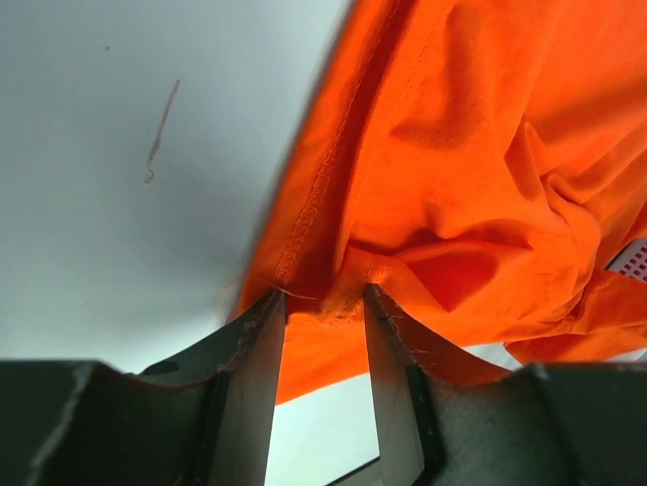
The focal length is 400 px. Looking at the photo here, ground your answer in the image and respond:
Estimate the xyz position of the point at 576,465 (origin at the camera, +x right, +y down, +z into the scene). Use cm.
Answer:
(1.9, 1.7, 3.0)

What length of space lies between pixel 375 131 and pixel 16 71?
8.4 cm

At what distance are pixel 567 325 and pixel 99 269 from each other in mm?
350

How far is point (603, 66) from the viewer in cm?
17.7

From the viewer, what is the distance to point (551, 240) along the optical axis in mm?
237

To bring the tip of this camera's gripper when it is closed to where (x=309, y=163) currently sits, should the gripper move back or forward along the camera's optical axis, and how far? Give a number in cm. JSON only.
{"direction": "back", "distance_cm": 3.3}

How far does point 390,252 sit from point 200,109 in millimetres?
101

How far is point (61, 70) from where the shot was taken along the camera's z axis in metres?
0.071

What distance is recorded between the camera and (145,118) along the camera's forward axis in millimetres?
85

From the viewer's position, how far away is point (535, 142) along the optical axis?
0.171 m

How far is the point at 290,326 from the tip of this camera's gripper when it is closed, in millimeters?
18

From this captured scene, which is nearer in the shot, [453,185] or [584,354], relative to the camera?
[453,185]

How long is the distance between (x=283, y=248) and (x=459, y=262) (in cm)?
9.3

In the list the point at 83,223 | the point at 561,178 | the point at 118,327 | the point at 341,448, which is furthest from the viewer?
the point at 341,448

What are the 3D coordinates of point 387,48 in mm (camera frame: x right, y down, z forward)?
(16, -53, 105)

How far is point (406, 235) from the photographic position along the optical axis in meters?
0.166

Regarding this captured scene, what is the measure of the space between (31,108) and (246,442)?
76mm

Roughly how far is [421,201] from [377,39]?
0.065 metres

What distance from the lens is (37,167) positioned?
0.078 m

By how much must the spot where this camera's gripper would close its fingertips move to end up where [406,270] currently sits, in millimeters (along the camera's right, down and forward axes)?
(35, -7, 15)

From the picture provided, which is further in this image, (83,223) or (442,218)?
(442,218)

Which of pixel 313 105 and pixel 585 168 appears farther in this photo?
pixel 585 168

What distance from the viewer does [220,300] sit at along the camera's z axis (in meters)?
0.134

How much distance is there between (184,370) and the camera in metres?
0.072

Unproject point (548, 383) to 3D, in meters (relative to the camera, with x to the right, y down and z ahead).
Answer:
(0.019, 0.012, 0.033)

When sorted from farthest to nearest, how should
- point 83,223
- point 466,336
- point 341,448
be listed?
point 341,448 → point 466,336 → point 83,223

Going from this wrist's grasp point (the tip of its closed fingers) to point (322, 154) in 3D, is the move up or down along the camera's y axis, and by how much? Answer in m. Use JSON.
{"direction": "up", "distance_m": 0.045}
